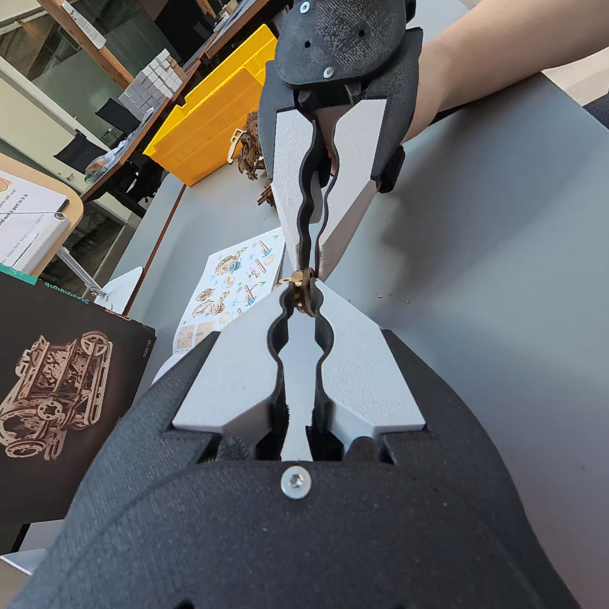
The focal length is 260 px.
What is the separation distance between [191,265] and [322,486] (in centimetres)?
40.5

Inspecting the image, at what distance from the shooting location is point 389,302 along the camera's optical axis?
0.190m

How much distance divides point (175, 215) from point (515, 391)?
624 mm

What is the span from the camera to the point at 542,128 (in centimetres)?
19.2

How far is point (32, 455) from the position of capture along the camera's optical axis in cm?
22.2

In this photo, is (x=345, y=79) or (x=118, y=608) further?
(x=345, y=79)

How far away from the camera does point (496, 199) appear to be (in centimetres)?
18.5

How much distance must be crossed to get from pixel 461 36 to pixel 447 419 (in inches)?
10.90

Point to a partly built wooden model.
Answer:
(250, 145)

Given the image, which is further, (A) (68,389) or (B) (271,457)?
(A) (68,389)

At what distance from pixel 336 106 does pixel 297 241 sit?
9.2cm

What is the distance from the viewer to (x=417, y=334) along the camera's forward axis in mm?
169

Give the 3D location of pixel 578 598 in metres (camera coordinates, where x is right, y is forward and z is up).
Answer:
(0.100, 0.093, -0.107)

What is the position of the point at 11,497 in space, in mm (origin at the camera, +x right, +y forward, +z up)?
(-236, 206, -156)

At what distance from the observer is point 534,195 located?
0.562 ft

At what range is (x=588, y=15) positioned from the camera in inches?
7.13

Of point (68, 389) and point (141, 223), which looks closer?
point (68, 389)

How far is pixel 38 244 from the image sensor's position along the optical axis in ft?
1.161
